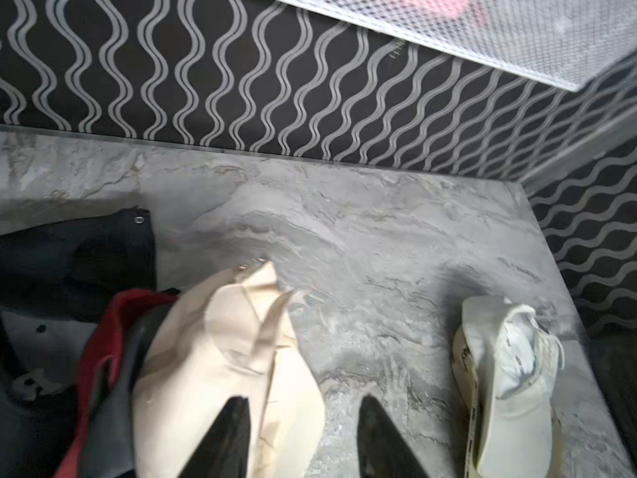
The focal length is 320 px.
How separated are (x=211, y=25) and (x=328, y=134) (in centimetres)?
23.8

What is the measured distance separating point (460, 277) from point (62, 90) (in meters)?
0.66

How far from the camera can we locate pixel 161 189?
17.05 inches

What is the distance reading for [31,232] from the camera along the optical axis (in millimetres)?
300

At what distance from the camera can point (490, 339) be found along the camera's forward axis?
0.47 m

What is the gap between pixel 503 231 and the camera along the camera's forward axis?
28.06 inches

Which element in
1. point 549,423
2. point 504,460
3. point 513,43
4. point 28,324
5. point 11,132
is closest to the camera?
point 513,43

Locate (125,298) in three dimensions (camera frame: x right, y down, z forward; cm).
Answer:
(-16.3, 4.7, 26.5)

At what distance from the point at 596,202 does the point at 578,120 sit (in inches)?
7.48

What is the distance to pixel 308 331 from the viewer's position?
17.53 inches

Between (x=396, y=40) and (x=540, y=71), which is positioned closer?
(x=540, y=71)

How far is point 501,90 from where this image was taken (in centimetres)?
53.8

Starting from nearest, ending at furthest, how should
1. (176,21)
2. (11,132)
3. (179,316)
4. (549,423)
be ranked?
(179,316) → (176,21) → (11,132) → (549,423)

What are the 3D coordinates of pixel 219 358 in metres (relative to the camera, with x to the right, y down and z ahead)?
(-0.073, 0.082, 0.235)

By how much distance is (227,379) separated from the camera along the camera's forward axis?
232 mm

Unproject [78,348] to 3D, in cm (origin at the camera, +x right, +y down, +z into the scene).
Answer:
(-25.1, 10.7, 32.6)

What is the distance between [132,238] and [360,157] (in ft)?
1.36

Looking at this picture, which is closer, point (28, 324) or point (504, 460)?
point (28, 324)

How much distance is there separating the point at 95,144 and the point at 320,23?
13.00 inches

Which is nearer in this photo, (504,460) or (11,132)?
(11,132)

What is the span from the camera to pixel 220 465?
7.1 centimetres

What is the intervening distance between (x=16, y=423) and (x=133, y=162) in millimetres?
307

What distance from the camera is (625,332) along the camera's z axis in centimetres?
62.2
